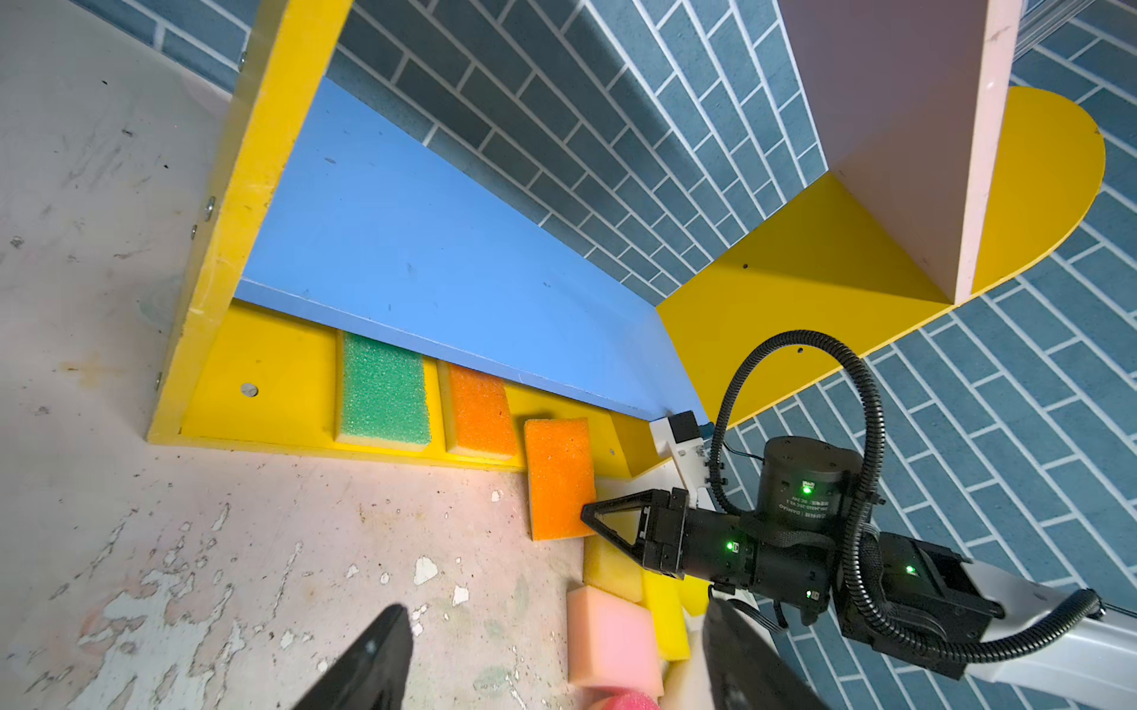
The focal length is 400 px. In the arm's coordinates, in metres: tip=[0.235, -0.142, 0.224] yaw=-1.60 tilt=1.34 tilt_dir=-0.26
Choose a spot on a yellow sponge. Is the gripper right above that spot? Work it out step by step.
Yellow sponge: pixel (613, 570)
Going straight down, the gripper lands: below the picture
Gap right in the picture ≈ 0.277 m
Gap up in the picture ≈ 0.141 m
Picture right, in the arm's axes = (cos(yaw), sin(yaw)) = (cos(-1.60), sin(-1.60)) = (-0.029, -1.000)
Picture up, in the arm's axes = (-sin(yaw), cos(yaw)) = (1.000, -0.029)
Move = gap right × picture right + gap up × picture up = 0.277 × (-0.029, -1.000) + 0.141 × (1.000, -0.029) = (0.133, -0.281) m
New position = tip + move = (0.235, -0.142) + (0.133, -0.281) = (0.368, -0.423) m
Length of the move = √(0.133² + (-0.281)²) = 0.311 m
Lined up (within 0.02 m)? 0.311 ≥ 0.02, so no
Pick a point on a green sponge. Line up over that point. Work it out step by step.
Green sponge: pixel (381, 388)
Going straight down, the gripper lands: below the picture
Gap right in the picture ≈ -0.010 m
Gap up in the picture ≈ 0.197 m
Picture right, in the arm's axes = (cos(yaw), sin(yaw)) = (cos(-1.60), sin(-1.60)) = (-0.029, -1.000)
Picture up, in the arm's axes = (-sin(yaw), cos(yaw)) = (1.000, -0.029)
Move = gap right × picture right + gap up × picture up = -0.010 × (-0.029, -1.000) + 0.197 × (1.000, -0.029) = (0.197, 0.004) m
New position = tip + move = (0.235, -0.142) + (0.197, 0.004) = (0.432, -0.138) m
Length of the move = √(0.197² + 0.004²) = 0.197 m
Lined up to begin with (within 0.02 m)? 0.197 ≥ 0.02, so no
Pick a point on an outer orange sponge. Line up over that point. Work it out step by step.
Outer orange sponge: pixel (558, 452)
Going straight down, the gripper lands: below the picture
Gap right in the picture ≈ 0.167 m
Gap up in the picture ≈ 0.215 m
Picture right, in the arm's axes = (cos(yaw), sin(yaw)) = (cos(-1.60), sin(-1.60)) = (-0.029, -1.000)
Picture up, in the arm's axes = (-sin(yaw), cos(yaw)) = (1.000, -0.029)
Move = gap right × picture right + gap up × picture up = 0.167 × (-0.029, -1.000) + 0.215 × (1.000, -0.029) = (0.210, -0.173) m
New position = tip + move = (0.235, -0.142) + (0.210, -0.173) = (0.445, -0.315) m
Length of the move = √(0.210² + (-0.173)²) = 0.272 m
Lined up to begin with (within 0.02 m)? 0.272 ≥ 0.02, so no
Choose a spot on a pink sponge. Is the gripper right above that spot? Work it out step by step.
Pink sponge: pixel (613, 654)
Going straight down, the gripper lands: below the picture
Gap right in the picture ≈ 0.261 m
Gap up in the picture ≈ 0.067 m
Picture right, in the arm's axes = (cos(yaw), sin(yaw)) = (cos(-1.60), sin(-1.60)) = (-0.029, -1.000)
Picture up, in the arm's axes = (-sin(yaw), cos(yaw)) = (1.000, -0.029)
Move = gap right × picture right + gap up × picture up = 0.261 × (-0.029, -1.000) + 0.067 × (1.000, -0.029) = (0.059, -0.263) m
New position = tip + move = (0.235, -0.142) + (0.059, -0.263) = (0.294, -0.405) m
Length of the move = √(0.059² + (-0.263)²) = 0.270 m
Lined up (within 0.02 m)? 0.270 ≥ 0.02, so no
